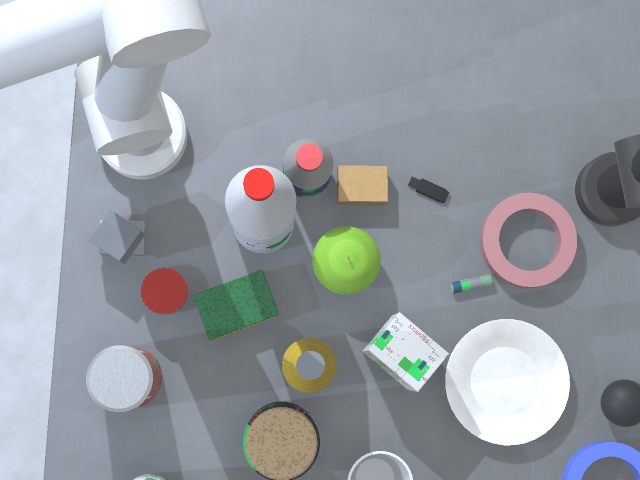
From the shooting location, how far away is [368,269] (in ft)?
4.342

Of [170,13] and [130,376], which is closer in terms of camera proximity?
[170,13]

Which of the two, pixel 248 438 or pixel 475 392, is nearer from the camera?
pixel 248 438

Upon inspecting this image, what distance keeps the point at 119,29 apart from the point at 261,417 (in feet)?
1.717

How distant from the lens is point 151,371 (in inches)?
49.67

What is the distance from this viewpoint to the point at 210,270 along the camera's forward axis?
1.383 meters

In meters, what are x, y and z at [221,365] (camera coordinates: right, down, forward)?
(-0.119, 0.152, 1.371)

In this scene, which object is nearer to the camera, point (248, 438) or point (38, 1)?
point (38, 1)

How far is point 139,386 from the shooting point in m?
1.256

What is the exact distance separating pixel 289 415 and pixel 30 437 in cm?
106.7

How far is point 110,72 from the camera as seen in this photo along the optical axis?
1047 millimetres

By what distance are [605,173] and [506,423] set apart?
322 millimetres

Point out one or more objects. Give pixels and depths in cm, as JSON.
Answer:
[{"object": "cube", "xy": [117, 237], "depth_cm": 131.5}, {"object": "plug", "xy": [429, 189], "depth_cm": 139.6}]

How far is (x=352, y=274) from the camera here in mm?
1317

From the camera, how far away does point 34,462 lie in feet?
7.113

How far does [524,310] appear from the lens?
1391 mm

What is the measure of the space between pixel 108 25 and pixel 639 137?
2.005ft

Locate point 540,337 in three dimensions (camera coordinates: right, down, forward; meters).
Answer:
(0.266, 0.118, 1.371)
